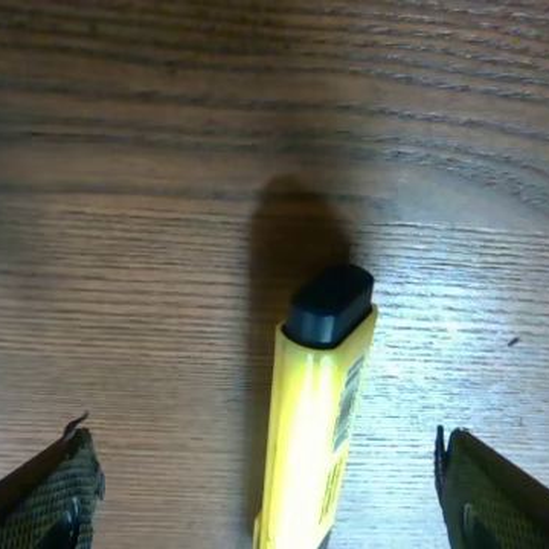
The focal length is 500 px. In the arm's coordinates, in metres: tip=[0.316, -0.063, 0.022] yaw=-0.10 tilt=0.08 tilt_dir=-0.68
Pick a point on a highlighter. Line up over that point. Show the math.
Highlighter: pixel (313, 427)
Going straight down, the gripper lands at: (267, 410)
Error right in the picture ≈ 0.009 m
Error up in the picture ≈ -0.001 m
Picture right, in the arm's axes = (cos(yaw), sin(yaw)) = (cos(-0.10), sin(-0.10)) = (0.995, -0.100)
Picture up, in the arm's axes = (-sin(yaw), cos(yaw)) = (0.100, 0.995)
Move = error right * picture right + error up * picture up = 0.009 * (0.995, -0.100) + (-0.001) * (0.100, 0.995) = (0.009, -0.002) m
Goal = tip + move = (0.316, -0.063) + (0.009, -0.002) = (0.325, -0.065) m
Distance to move = sqrt(0.009^2 + (-0.002)^2) = 0.009 m
Already lined up (within 0.02 m)? 0.009 < 0.02, so yes
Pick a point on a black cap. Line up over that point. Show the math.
Black cap: pixel (331, 305)
Going straight down, the gripper lands at: (267, 410)
Error right in the picture ≈ 0.013 m
Error up in the picture ≈ 0.025 m
Picture right, in the arm's axes = (cos(yaw), sin(yaw)) = (cos(-0.10), sin(-0.10)) = (0.995, -0.100)
Picture up, in the arm's axes = (-sin(yaw), cos(yaw)) = (0.100, 0.995)
Move = error right * picture right + error up * picture up = 0.013 * (0.995, -0.100) + 0.025 * (0.100, 0.995) = (0.015, 0.024) m
Goal = tip + move = (0.316, -0.063) + (0.015, 0.024) = (0.331, -0.039) m
Distance to move = sqrt(0.015^2 + 0.024^2) = 0.028 m
Already lined up (within 0.02 m)? 0.028 >= 0.02, so no
